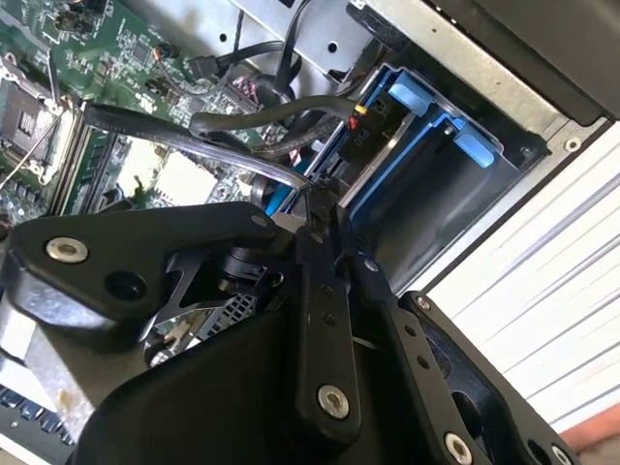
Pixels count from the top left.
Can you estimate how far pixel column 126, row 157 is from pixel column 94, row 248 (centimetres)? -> 30.3 centimetres.
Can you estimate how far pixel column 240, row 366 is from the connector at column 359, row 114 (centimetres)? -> 11.4 centimetres.
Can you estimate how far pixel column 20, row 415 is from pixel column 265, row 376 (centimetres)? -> 36.7 centimetres.
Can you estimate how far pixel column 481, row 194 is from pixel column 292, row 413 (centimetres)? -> 14.9 centimetres.
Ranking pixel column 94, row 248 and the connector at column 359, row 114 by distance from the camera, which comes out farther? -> The connector at column 359, row 114.
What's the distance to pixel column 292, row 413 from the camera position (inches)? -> 2.4 inches.
